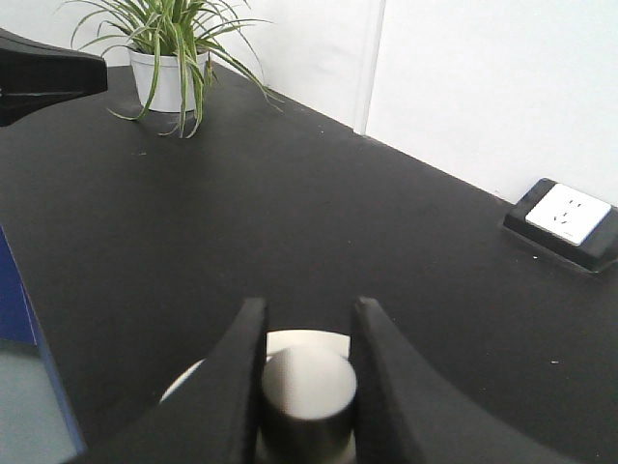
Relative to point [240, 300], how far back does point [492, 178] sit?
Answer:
12.3 in
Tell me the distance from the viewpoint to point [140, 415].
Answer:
16.8 in
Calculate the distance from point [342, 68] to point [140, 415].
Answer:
35.3 in
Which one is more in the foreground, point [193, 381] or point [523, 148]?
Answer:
point [193, 381]
